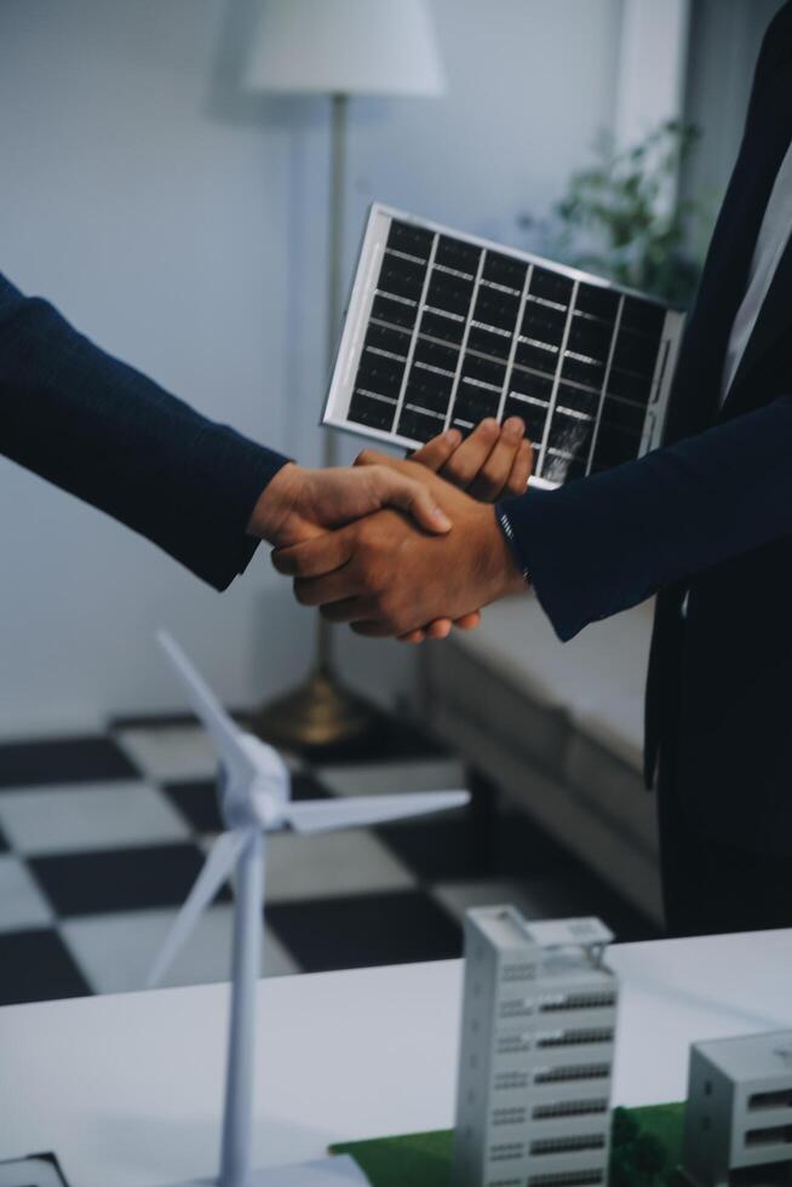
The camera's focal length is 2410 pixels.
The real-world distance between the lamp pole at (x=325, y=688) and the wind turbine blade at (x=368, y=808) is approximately 280 cm.
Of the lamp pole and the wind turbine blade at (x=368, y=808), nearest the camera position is the wind turbine blade.
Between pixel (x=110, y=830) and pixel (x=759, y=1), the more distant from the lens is pixel (x=759, y=1).
